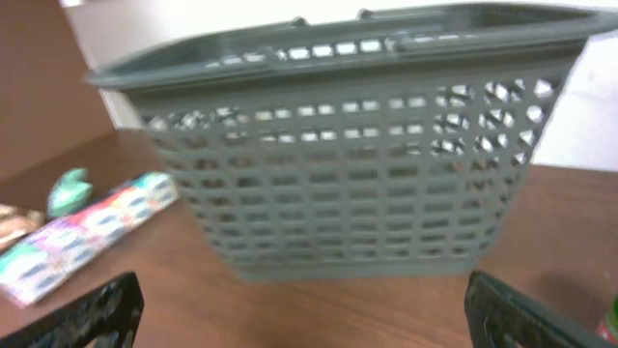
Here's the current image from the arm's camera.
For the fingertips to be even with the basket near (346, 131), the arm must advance 177 mm.
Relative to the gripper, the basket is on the right.
